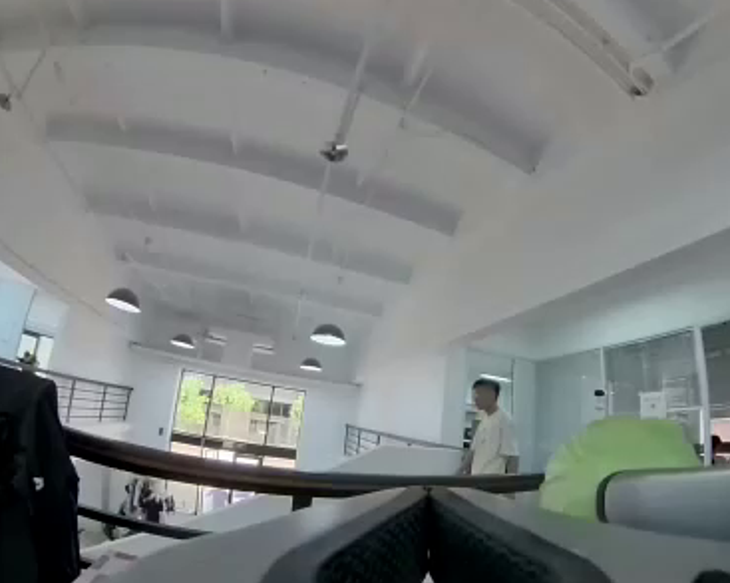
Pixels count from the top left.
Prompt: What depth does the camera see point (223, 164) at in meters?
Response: 3.38m.

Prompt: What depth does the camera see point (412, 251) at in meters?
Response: 4.52m.

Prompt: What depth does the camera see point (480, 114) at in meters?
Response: 2.38m.

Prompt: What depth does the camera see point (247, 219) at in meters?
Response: 4.48m.

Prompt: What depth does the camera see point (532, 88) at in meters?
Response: 2.01m.

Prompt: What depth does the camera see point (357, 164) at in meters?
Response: 3.37m.

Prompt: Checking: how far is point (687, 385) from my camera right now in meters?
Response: 1.98m.

